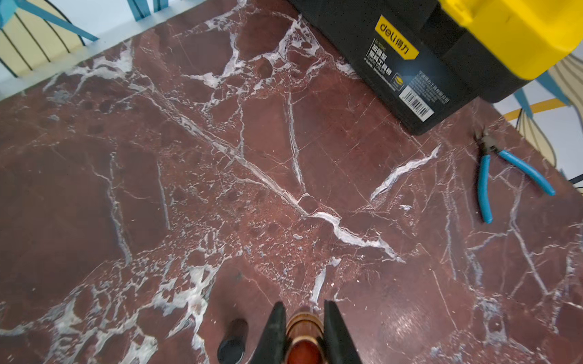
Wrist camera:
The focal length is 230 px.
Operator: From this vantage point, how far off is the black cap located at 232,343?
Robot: 17.0 cm
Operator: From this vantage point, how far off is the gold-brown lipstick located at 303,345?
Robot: 7.8 cm
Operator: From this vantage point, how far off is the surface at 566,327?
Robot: 25.1 cm
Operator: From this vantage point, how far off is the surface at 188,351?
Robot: 20.6 cm
